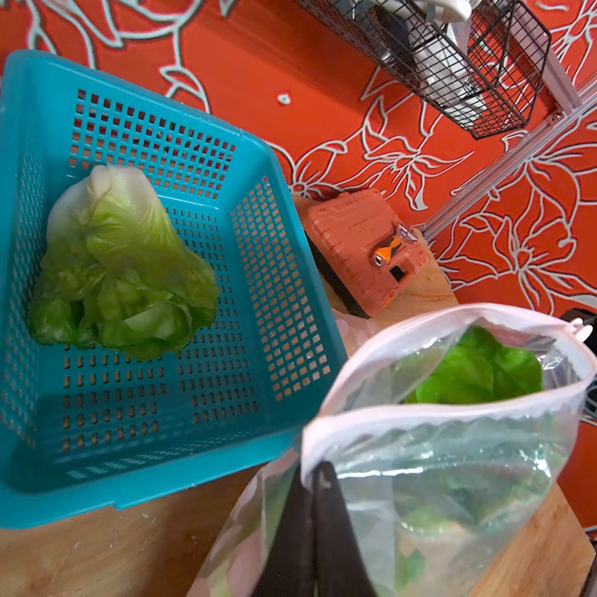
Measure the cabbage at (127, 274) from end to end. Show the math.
Real size ≈ 15.4 cm
Endpoints: (116, 349), (143, 175)
Size in pixels = sqrt((143 - 116)^2 + (349 - 175)^2) = 176 px
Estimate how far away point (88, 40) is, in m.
0.351
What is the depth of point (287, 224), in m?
0.393
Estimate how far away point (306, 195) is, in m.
0.665
